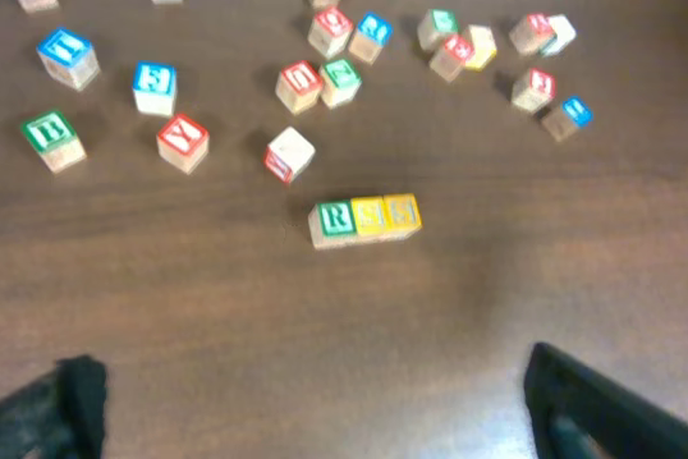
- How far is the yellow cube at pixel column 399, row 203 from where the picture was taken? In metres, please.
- roughly 0.365 m
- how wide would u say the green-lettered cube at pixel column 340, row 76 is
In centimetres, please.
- roughly 3.7 cm
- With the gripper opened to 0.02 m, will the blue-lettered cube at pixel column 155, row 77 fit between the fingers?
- no
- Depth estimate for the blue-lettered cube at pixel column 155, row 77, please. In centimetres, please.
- roughly 35.2 cm
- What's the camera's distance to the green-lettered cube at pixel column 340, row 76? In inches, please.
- roughly 15.7 in
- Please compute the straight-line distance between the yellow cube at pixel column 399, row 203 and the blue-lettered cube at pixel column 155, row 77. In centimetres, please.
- roughly 23.6 cm
